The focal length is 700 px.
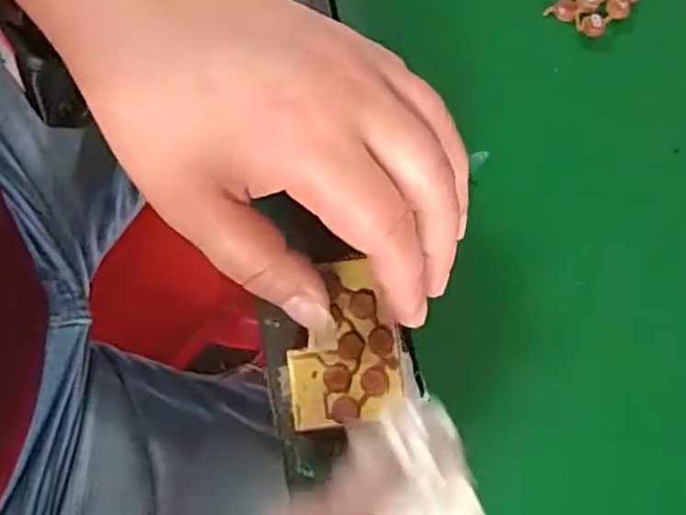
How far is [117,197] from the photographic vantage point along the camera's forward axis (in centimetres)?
48.2

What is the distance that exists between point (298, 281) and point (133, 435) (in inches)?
10.21

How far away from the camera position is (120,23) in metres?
0.19

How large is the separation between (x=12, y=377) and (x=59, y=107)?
176mm

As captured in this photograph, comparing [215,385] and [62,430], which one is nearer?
[62,430]

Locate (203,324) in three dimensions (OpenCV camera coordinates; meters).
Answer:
(-0.116, 0.055, 0.586)

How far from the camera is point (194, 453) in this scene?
1.393 feet

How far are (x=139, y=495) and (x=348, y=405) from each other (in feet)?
0.75

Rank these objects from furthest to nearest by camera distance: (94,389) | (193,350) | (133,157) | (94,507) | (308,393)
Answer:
(193,350), (94,389), (94,507), (308,393), (133,157)

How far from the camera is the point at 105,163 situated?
467 mm

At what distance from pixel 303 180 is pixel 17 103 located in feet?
1.04

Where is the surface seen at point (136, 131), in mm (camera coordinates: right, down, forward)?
(-57, -35, 195)

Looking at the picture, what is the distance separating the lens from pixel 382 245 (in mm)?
201

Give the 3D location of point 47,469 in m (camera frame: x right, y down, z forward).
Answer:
(-0.171, 0.122, 0.407)

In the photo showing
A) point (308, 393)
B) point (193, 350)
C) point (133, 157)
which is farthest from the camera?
point (193, 350)

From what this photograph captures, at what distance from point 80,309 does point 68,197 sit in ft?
0.26

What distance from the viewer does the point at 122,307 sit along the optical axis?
22.77 inches

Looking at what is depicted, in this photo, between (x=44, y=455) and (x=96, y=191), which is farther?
(x=96, y=191)

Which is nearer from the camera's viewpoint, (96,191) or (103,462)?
(103,462)

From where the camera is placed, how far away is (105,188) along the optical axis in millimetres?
473

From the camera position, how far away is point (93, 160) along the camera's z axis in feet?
1.51

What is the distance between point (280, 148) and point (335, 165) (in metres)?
0.01

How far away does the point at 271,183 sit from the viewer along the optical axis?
7.58 inches
